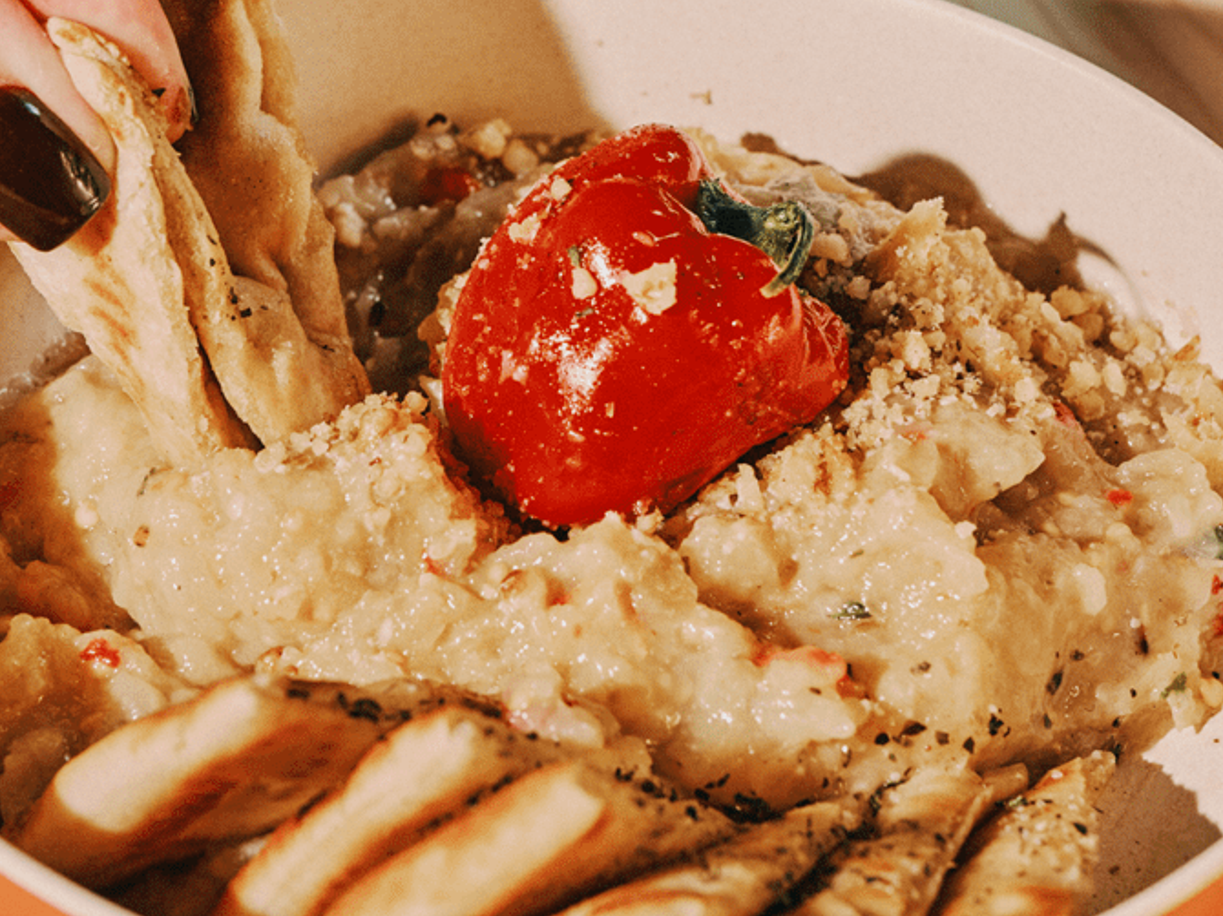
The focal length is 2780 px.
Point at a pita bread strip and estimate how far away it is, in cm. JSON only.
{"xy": [501, 873], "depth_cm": 26.5}
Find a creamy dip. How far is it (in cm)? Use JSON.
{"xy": [614, 628], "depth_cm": 30.5}
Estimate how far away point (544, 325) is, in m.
0.324
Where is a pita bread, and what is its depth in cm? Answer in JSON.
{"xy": [176, 245], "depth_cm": 32.3}
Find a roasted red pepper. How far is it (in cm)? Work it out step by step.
Location: (634, 333)
Edge pixels: (466, 460), (802, 210)
Size in pixels = √((802 - 466)² + (460 - 210)²) = 419 px
Physical size ≈ 4.9 cm
Depth = focal length · physical size / size in pixels = 2780 · 4.9 / 419 = 32.5 cm
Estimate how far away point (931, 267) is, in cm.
34.6
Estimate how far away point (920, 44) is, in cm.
36.7
